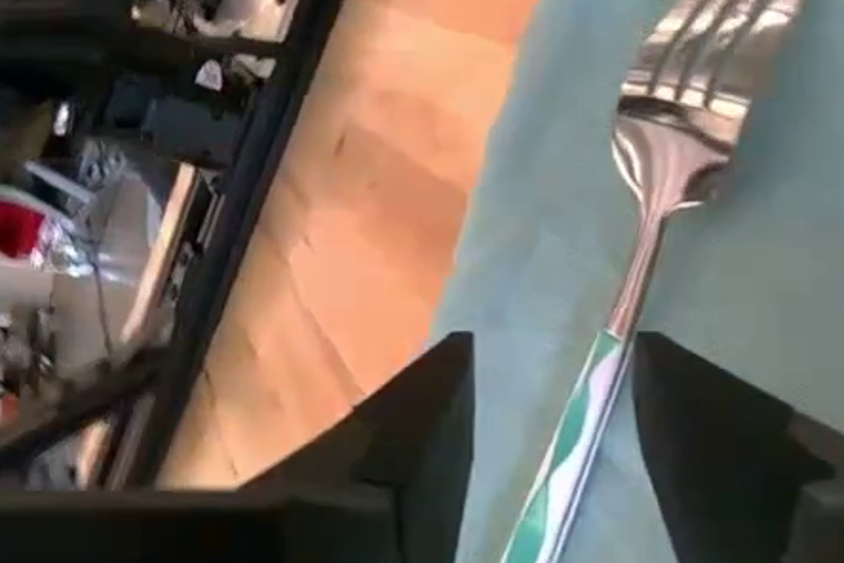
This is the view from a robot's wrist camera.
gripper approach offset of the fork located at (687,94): 4.5 centimetres.
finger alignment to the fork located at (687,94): 3.0 centimetres right / 4.2 centimetres up.
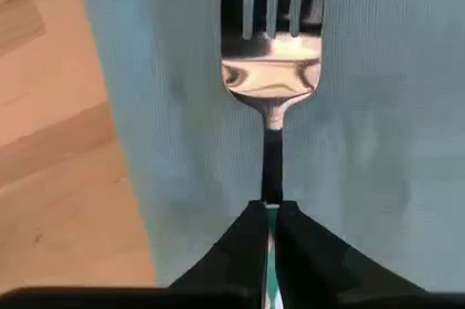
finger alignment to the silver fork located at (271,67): 0.2 centimetres right / 4.4 centimetres up.
